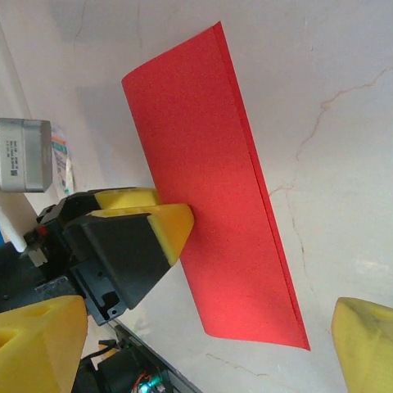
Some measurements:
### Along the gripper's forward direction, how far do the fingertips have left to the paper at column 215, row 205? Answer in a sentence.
The approach depth from the fingertips to the paper at column 215, row 205 is about 13.0 cm.

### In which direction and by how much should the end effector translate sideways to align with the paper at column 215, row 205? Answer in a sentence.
The arm's lateral step to align the jaws with the paper at column 215, row 205 is 0.4 cm right.

